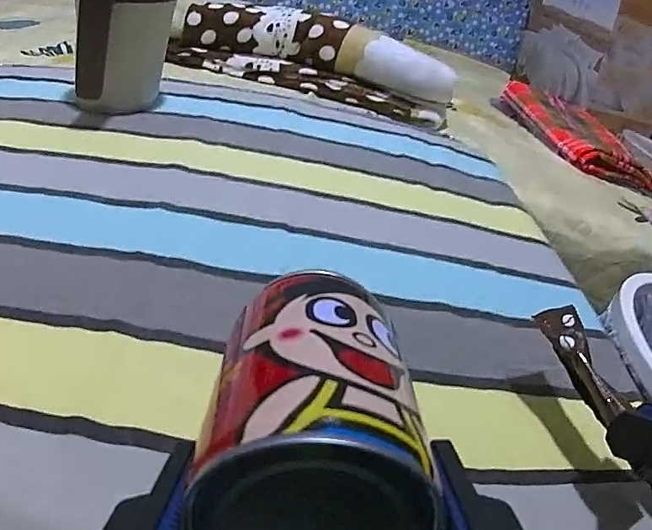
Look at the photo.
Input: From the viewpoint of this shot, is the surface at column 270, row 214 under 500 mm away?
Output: Yes.
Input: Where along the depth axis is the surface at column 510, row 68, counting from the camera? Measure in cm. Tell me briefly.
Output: The surface at column 510, row 68 has a depth from the camera of 152.0 cm.
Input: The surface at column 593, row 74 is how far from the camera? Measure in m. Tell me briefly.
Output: The depth of the surface at column 593, row 74 is 1.135 m.
